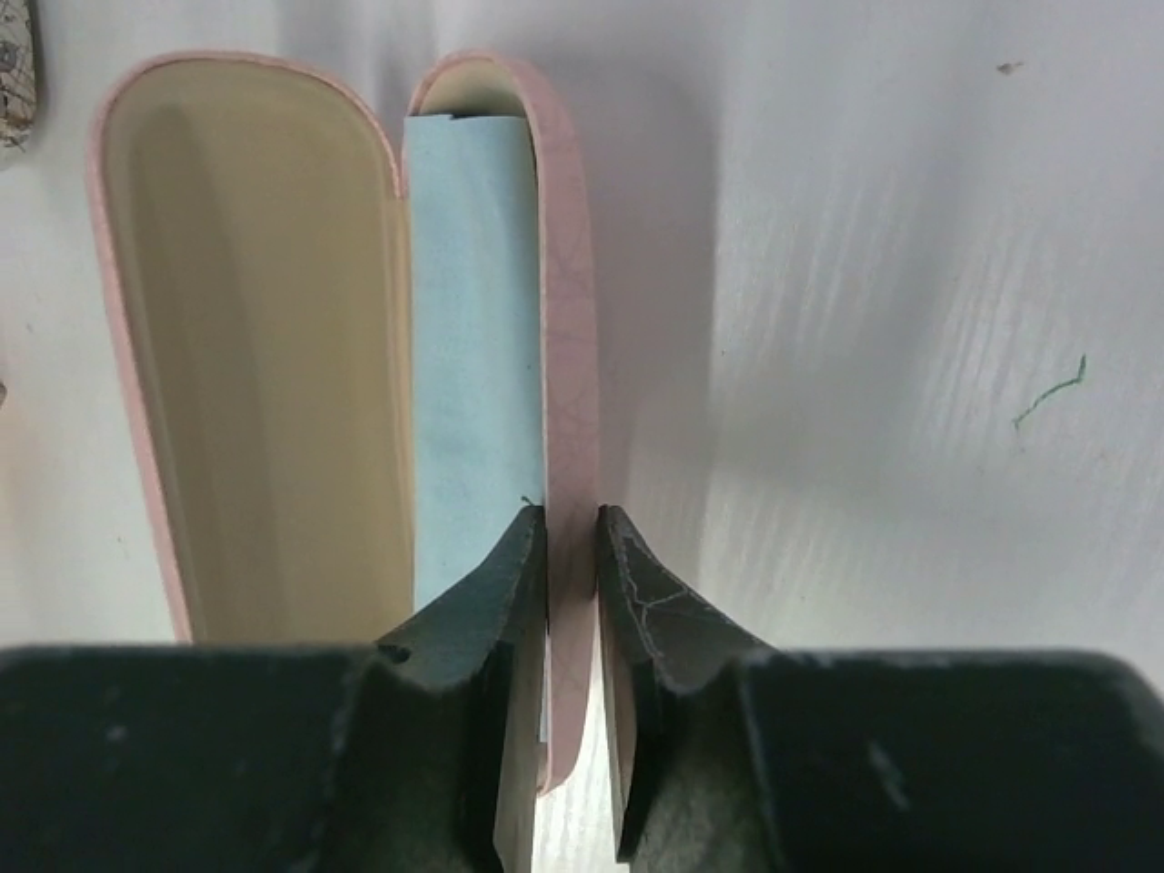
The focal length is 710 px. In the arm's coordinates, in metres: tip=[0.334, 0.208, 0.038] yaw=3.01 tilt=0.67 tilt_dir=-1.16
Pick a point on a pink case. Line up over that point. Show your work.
Pink case: pixel (179, 110)
Going straight down, the gripper lands at: (617, 474)
Offset right in the image ~ -0.068 m
Offset up in the image ~ 0.080 m
Image right, in the arm's axes = (cos(yaw), sin(yaw)) = (cos(3.01), sin(3.01)) = (-0.991, 0.131)
Image up, in the arm's axes = (-sin(yaw), cos(yaw)) = (-0.131, -0.991)
Move = offset right * image right + offset up * image up = -0.068 * (-0.991, 0.131) + 0.080 * (-0.131, -0.991) = (0.057, -0.088) m
New position = tip + move = (0.334, 0.208) + (0.057, -0.088) = (0.391, 0.120) m
Distance to move = sqrt(0.057**2 + (-0.088)**2) = 0.105 m
Already lined up (within 0.02 m)? 0.105 >= 0.02, so no
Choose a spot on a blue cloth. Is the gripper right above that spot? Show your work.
Blue cloth: pixel (470, 164)
Going straight down, the gripper lands at: (617, 474)
Offset right in the image ~ -0.019 m
Offset up in the image ~ 0.070 m
Image right, in the arm's axes = (cos(yaw), sin(yaw)) = (cos(3.01), sin(3.01)) = (-0.991, 0.131)
Image up, in the arm's axes = (-sin(yaw), cos(yaw)) = (-0.131, -0.991)
Move = offset right * image right + offset up * image up = -0.019 * (-0.991, 0.131) + 0.070 * (-0.131, -0.991) = (0.010, -0.072) m
New position = tip + move = (0.334, 0.208) + (0.010, -0.072) = (0.344, 0.136) m
Distance to move = sqrt(0.010**2 + (-0.072)**2) = 0.073 m
Lined up (within 0.02 m)? 0.073 >= 0.02, so no
